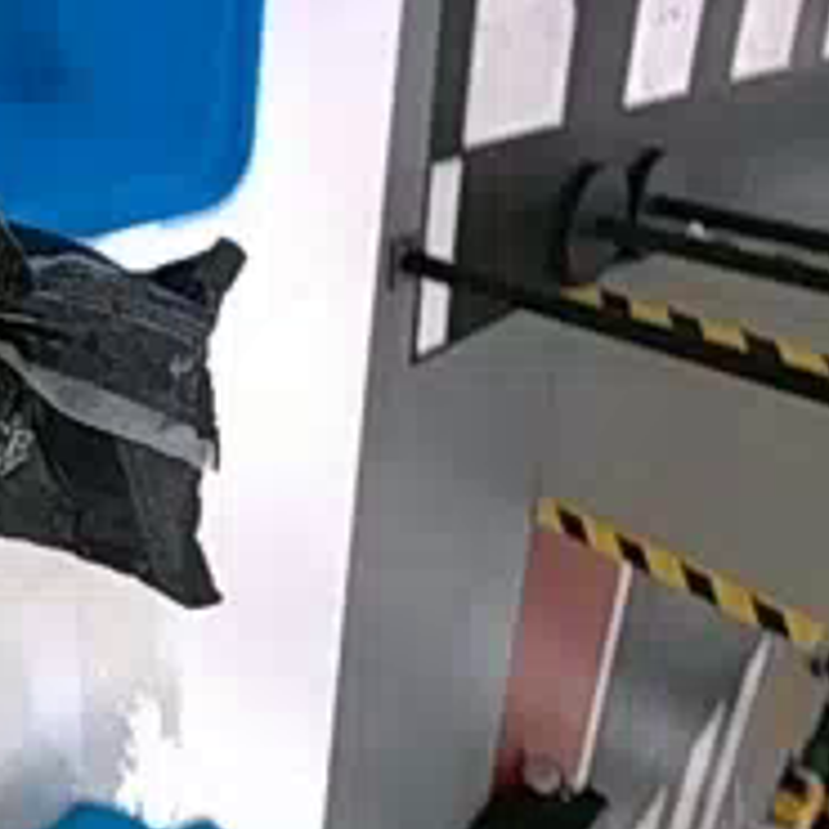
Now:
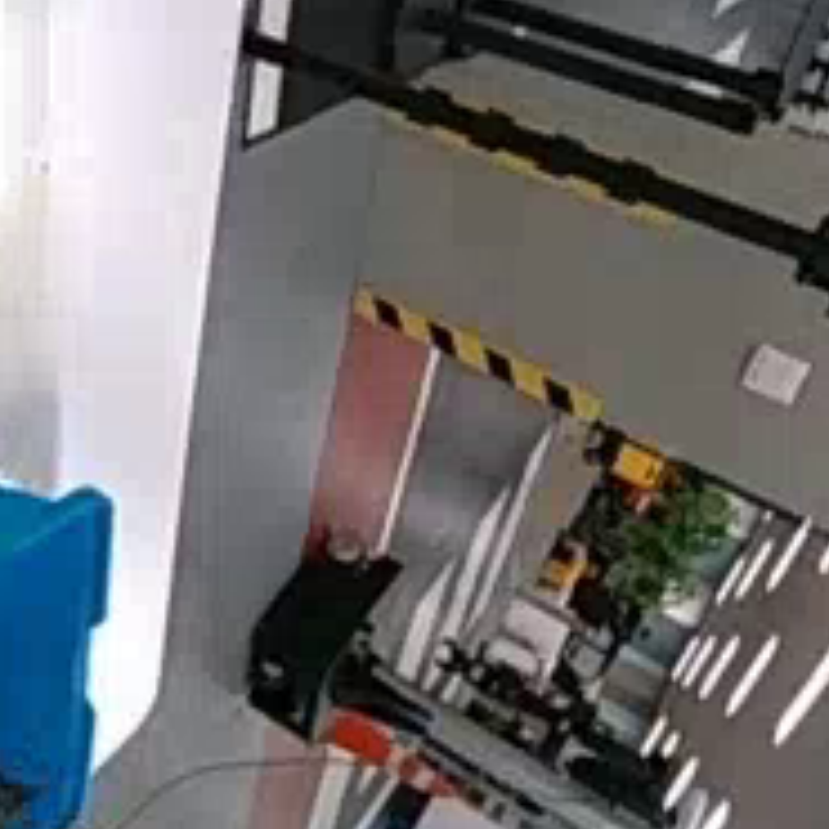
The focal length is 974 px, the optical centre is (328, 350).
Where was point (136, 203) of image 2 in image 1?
[264, 488]
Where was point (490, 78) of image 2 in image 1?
[670, 279]
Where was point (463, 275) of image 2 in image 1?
[653, 484]
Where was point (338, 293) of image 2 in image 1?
[517, 504]
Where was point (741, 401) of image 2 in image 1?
out of view
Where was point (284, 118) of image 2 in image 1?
[453, 333]
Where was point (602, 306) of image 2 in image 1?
[814, 519]
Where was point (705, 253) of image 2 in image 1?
out of view
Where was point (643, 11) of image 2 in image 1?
out of view
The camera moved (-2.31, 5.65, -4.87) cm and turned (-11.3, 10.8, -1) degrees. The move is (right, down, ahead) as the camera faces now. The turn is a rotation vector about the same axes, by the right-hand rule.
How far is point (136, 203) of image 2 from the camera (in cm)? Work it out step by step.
Match in image 1: (264, 488)
Lens distortion: small
With the camera's turn undone = (264, 488) rotated by (11.3, -10.8, 1) degrees = (75, 293)
Disparity in y = 293 − 203 = 90 px
Pixels from centre = 293 − 350 = -57 px
Depth = (focal length × move down − pixels from centre × move ahead) ÷ disparity = (974 × 5.65 − (-57) × (-4.87)) ÷ 90 = (5503.1 − 277.59) ÷ 90 = 5225.51 ÷ 90 = 58.1 cm
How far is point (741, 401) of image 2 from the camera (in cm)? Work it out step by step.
Match in image 1: out of view, so can't triangulate
Depth ≈ 243.9 cm
